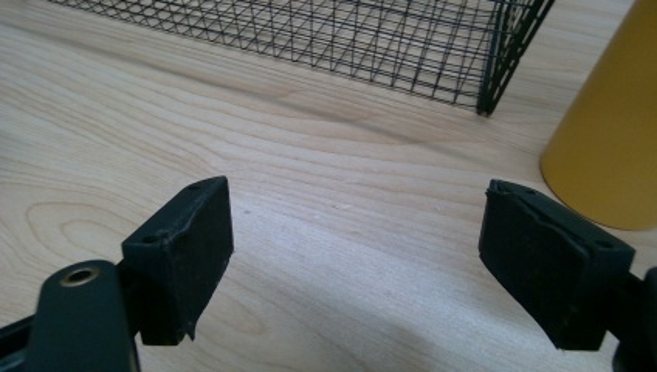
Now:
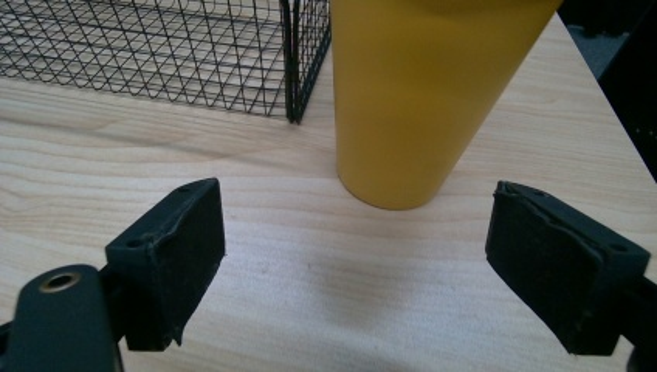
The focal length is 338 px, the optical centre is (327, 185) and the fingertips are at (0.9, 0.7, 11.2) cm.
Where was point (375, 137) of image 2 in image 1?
out of view
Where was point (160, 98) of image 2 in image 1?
[336, 72]
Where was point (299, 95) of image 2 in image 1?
[493, 87]
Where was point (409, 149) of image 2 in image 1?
out of view
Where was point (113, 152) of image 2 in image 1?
[301, 123]
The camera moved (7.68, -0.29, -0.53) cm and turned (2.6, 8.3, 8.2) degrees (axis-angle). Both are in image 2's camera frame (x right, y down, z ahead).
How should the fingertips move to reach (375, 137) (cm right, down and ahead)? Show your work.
Same point in image 1: out of view, so can't triangulate
Depth by eye ≈ 13.8 cm
Right of the camera = (x − centre x) × depth / focal length = (375 − 327) × 13.8 / 338 = 2.0 cm
Down from the camera = (y − centre y) × depth / focal length = (137 − 185) × 13.8 / 338 = -2.0 cm
From the fingertips = (right, down, depth) − fingertips = (2.0, -2.0, 13.8) − (0.9, 0.7, 11.2) = (1.1, -2.7, 2.6) cm
Would the fingertips close on that exact spot? no
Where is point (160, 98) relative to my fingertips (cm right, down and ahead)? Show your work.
Same point in image 1: (336, 72)
Lens distortion: small
Corrected for the turn = (336, 72) rotated by (-2.6, -8.3, -8.2) degrees = (272, 91)
Disparity in x = 272 − 160 = 112 px
Pixels from centre = 272 − 327 = -55 px
Depth = (focal length × move right − pixels from centre × move ahead) / disparity = (338 × 7.68 − (-55) × (-0.53)) / 112 = (2595.84 − 29.15) / 112 = 2566.69 / 112 = 22.9 cm
Right of the camera = (x − centre x) × depth / focal length = (160 − 327) × 22.9 / 338 = -11.3 cm
Down from the camera = (y − centre y) × depth / focal length = (98 − 185) × 22.9 / 338 = -5.9 cm
From the fingertips = (right, down, depth) − fingertips = (-11.3, -5.9, 22.9) − (0.9, 0.7, 11.2) = (-12.2, -6.6, 11.7) cm
Would the fingertips close on that exact spot? no
